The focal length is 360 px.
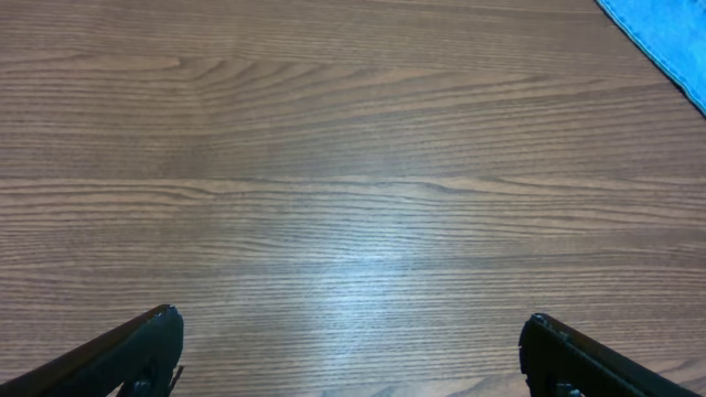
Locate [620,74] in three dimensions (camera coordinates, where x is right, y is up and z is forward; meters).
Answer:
(0.302, 0.142, 0.401)

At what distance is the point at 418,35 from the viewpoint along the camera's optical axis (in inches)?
14.90

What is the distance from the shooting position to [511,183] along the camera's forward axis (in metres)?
0.329

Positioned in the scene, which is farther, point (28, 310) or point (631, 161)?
point (631, 161)

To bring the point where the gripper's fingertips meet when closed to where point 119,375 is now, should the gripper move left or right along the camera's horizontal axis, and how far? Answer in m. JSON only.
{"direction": "left", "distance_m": 0.046}

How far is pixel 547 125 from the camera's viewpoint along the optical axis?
1.180 feet

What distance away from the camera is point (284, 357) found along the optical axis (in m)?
0.251

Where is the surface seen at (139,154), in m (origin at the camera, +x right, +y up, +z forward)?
(-0.174, 0.036, 0.289)

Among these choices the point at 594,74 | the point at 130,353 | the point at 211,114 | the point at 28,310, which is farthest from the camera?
the point at 594,74

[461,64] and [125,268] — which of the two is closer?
[125,268]

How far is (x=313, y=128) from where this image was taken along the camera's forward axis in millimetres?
320

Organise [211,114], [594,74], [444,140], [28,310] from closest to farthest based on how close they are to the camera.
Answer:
[28,310], [211,114], [444,140], [594,74]

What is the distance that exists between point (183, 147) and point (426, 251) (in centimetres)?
21.9

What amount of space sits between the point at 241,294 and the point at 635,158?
0.398 metres

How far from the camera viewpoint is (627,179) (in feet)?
1.147

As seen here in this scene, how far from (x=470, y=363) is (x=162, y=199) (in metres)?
0.267

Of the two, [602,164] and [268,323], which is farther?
[602,164]

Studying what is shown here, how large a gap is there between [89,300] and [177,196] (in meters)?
0.092

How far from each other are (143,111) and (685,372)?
19.57 inches

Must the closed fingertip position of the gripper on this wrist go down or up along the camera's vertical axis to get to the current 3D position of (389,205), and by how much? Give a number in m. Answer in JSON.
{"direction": "up", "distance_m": 0.029}

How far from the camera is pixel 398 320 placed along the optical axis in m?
0.271

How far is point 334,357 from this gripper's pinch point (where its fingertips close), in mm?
179

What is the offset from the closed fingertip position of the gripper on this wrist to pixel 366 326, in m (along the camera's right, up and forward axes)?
(0.010, -0.061, 0.171)

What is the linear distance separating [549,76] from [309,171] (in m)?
0.284

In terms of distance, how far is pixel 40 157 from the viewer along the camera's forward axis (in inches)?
10.91

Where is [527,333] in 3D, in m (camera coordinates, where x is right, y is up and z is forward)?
(0.046, -0.035, 0.094)

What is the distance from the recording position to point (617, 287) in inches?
12.07
